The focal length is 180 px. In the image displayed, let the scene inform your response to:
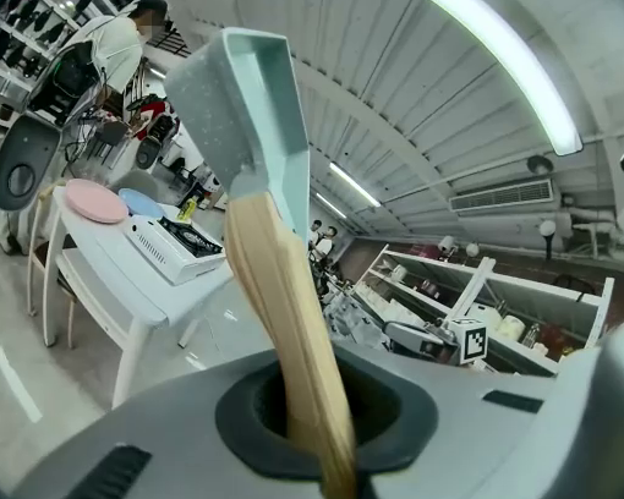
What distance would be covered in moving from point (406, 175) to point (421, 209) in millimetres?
842

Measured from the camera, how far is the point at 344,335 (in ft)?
7.639

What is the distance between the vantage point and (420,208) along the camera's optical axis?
10.210ft

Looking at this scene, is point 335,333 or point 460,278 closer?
point 460,278

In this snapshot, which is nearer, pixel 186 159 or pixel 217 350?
pixel 217 350

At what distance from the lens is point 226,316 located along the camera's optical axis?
1814 millimetres

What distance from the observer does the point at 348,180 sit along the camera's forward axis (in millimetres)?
3318

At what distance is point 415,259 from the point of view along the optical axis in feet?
7.324

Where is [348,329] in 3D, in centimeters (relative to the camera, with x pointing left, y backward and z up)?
(-48.7, -235.1, -109.1)

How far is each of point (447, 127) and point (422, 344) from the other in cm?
220.3

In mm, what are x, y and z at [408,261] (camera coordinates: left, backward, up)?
(-1389, -2480, -162)

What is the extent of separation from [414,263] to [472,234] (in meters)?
0.938

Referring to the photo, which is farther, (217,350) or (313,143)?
(313,143)

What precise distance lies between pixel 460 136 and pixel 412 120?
56.0cm

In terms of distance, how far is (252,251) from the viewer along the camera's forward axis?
0.254 ft

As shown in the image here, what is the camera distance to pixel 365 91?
5.728ft

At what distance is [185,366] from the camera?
3.263ft
